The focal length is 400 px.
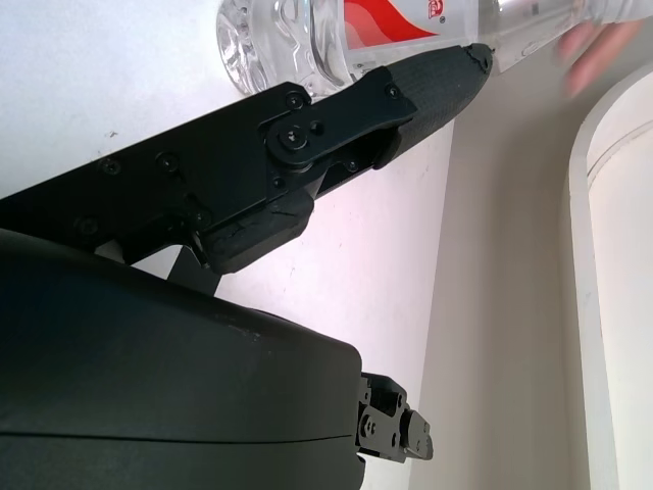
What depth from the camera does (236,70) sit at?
0.206m

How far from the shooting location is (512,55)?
151 mm

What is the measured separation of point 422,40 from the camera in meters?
0.148

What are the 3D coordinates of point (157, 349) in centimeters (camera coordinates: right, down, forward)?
(-2.6, 1.5, 5.8)

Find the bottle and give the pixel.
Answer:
[337, 35]

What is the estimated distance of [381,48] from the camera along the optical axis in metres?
0.155

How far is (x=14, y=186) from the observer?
0.398 feet

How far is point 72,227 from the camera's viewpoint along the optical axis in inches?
2.60

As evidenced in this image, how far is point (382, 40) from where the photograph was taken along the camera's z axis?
15.3 cm

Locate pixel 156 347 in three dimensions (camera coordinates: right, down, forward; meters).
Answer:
(-0.026, 0.015, 0.058)

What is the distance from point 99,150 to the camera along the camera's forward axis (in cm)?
14.6
